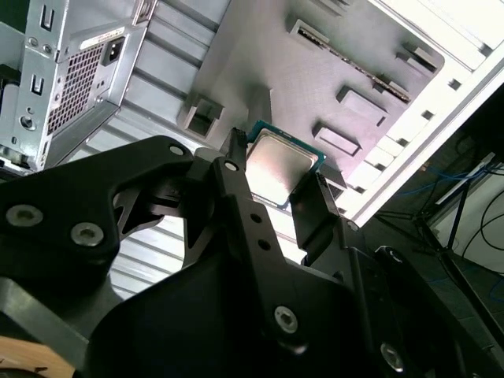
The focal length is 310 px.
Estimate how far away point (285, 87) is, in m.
0.333
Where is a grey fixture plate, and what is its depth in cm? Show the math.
Pixel: (254, 54)
Opposite edges: (207, 54), (396, 98)
Span in pixels = √((396 − 207)² + (98 − 54)²) = 194 px
Actual span ≈ 19.8 cm
Depth = focal length × actual span ÷ span in pixels = 310 × 19.8 ÷ 194 = 31.6 cm
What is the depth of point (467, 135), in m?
1.259
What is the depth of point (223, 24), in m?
0.302
